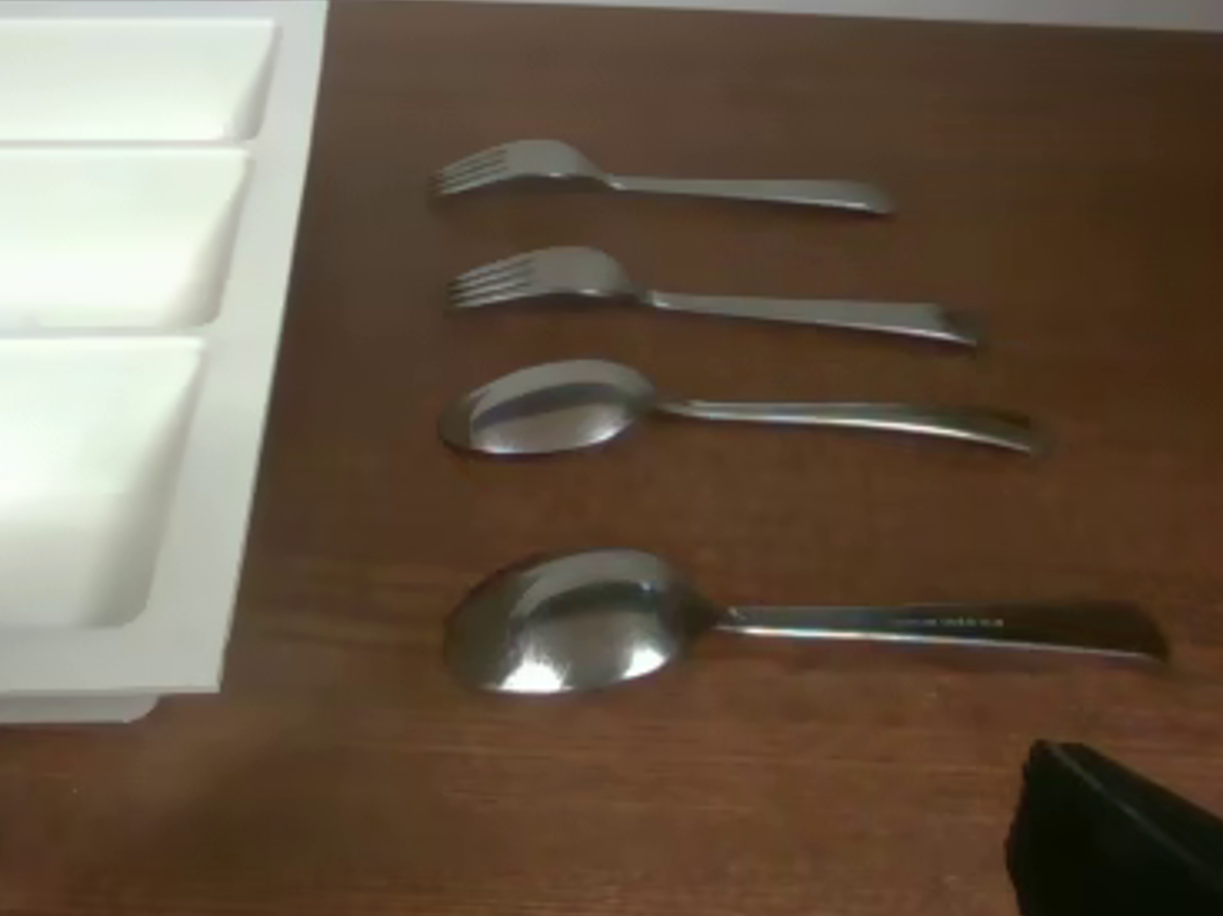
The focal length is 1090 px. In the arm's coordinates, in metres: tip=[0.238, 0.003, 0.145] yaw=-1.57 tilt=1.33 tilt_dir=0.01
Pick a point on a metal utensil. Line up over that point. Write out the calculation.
Metal utensil: pixel (574, 621)
Where the gripper would land: below the image
Offset right in the image ≈ 0.016 m
Offset up in the image ≈ 0.128 m
Image right, in the arm's axes = (cos(yaw), sin(yaw)) = (cos(-1.57), sin(-1.57)) = (0.001, -1.000)
Image up, in the arm's axes = (-sin(yaw), cos(yaw)) = (1.000, 0.001)
Move = offset right × image right + offset up × image up = 0.016 × (0.001, -1.000) + 0.128 × (1.000, 0.001) = (0.128, -0.016) m
Goal = tip + move = (0.238, 0.003) + (0.128, -0.016) = (0.366, -0.013) m
Distance to move = √(0.128² + (-0.016)²) = 0.129 m
Lined up before moving (within 0.02 m)? 0.129 ≥ 0.02, so no
